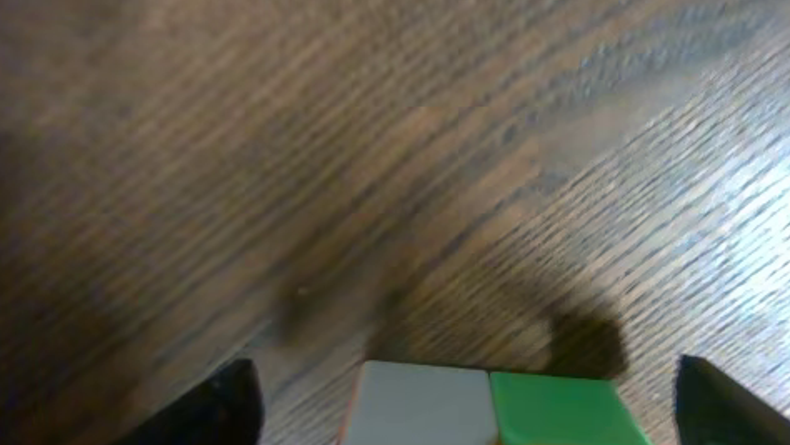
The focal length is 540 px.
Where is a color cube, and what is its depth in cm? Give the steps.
Position in the image: (445, 424)
Opposite edges: (344, 427), (637, 427)
Size in the image = 637 - 344 = 293 px
True size ≈ 4.9 cm
Distance from the camera = focal length × true size / size in the image = 540 × 4.9 / 293 = 9.0 cm
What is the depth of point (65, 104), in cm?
10.0
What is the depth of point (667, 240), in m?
0.11
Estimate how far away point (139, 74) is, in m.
0.10
